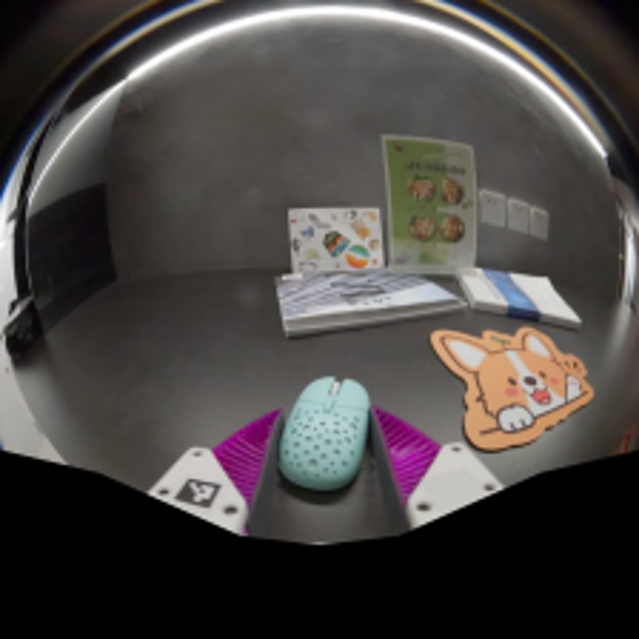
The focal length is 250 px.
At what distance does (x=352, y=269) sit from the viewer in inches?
21.72

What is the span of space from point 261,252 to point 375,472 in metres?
0.57

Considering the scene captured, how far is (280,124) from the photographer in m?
0.46

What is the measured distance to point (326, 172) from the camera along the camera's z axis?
0.51 m

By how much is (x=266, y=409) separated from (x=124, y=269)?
830mm

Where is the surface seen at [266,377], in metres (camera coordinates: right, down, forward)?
(-0.055, 0.062, 0.251)

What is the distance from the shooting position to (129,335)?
1.103ft

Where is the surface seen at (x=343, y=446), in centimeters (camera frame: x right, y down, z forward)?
(1.4, 7.3, 12.9)

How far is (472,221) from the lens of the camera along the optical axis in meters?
0.45

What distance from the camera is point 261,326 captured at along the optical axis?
0.35 meters

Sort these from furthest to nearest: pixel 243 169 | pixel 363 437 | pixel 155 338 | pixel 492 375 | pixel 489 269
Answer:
1. pixel 489 269
2. pixel 243 169
3. pixel 155 338
4. pixel 492 375
5. pixel 363 437

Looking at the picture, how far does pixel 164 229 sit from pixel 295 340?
0.59 metres

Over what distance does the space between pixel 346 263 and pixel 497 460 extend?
485mm

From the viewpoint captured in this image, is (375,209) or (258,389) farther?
(375,209)

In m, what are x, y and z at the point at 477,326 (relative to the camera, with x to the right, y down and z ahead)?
(0.241, 0.012, 0.327)

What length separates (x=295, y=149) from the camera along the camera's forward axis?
0.49 m

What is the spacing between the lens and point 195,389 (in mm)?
232

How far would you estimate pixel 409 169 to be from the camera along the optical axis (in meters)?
0.42

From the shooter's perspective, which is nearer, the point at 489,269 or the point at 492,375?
the point at 492,375

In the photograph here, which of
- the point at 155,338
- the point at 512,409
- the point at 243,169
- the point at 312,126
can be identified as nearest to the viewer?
the point at 512,409

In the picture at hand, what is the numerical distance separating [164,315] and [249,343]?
0.22 meters

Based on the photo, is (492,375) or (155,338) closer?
(492,375)

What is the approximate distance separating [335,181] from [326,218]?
0.319 ft
